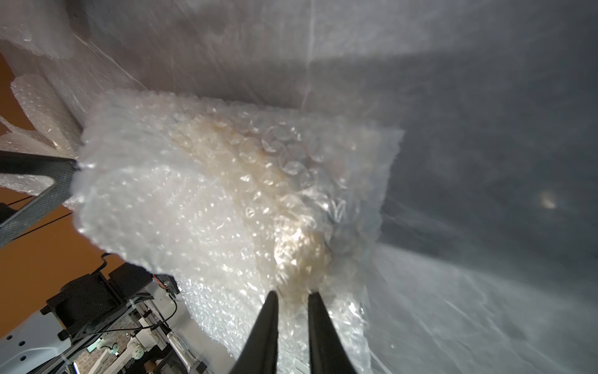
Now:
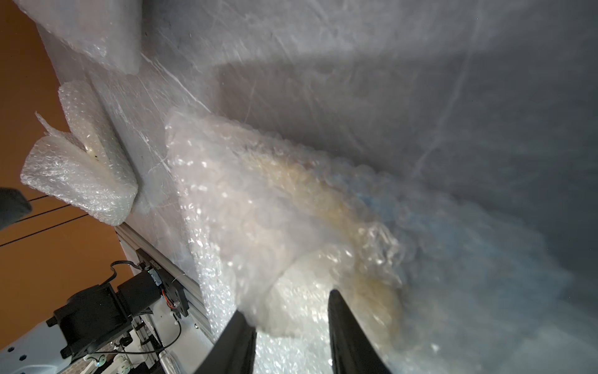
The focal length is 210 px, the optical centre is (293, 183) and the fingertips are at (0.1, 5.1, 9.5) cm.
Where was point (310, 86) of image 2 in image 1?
[212, 48]
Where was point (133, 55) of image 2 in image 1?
[63, 39]
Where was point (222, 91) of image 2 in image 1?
[150, 65]
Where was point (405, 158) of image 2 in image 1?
[292, 106]
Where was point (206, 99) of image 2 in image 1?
[139, 76]
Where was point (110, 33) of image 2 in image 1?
[29, 16]
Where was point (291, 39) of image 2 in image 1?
[187, 4]
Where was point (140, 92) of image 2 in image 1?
[87, 78]
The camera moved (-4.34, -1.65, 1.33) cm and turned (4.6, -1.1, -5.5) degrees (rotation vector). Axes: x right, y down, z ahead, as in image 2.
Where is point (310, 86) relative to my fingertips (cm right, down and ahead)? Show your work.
Match in image 1: (212, 48)
Lens distortion: small
Corrected for the turn = (212, 48) rotated by (-4.6, 1.1, 5.5) degrees = (232, 65)
Shift in x = 232 - 310 = -78 px
Pixels from centre = 232 - 293 = -61 px
Depth = (focal length × move right - pixels from centre × move ahead) / shift = (210 × (-4.34) - (-61) × 1.33) / (-78) = (-911.4 - (-81.13)) / (-78) = -830.27 / (-78) = 10.6 cm
Right of the camera ≈ 0.8 cm
Down from the camera ≈ -4.6 cm
Offset = (right, down, depth) - fingertips = (0.8, -4.6, 10.6) - (0.1, 5.1, 9.5) = (0.7, -9.7, 1.1) cm
Would closing now pinch that exact spot? no
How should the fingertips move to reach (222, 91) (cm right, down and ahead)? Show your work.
Match in image 1: (150, 65)
Lens distortion: small
Corrected for the turn = (150, 65) rotated by (-4.6, 1.1, 5.5) degrees = (172, 75)
Shift in x = 172 - 222 = -50 px
Pixels from centre = 172 - 293 = -121 px
Depth = (focal length × move right - pixels from centre × move ahead) / shift = (210 × (-4.34) - (-121) × 1.33) / (-50) = (-911.4 - (-160.93)) / (-50) = -750.47 / (-50) = 15.0 cm
Right of the camera ≈ -5.0 cm
Down from the camera ≈ -6.1 cm
Offset = (right, down, depth) - fingertips = (-5.0, -6.1, 15.0) - (0.1, 5.1, 9.5) = (-5.1, -11.2, 5.5) cm
Would closing now pinch that exact spot? no
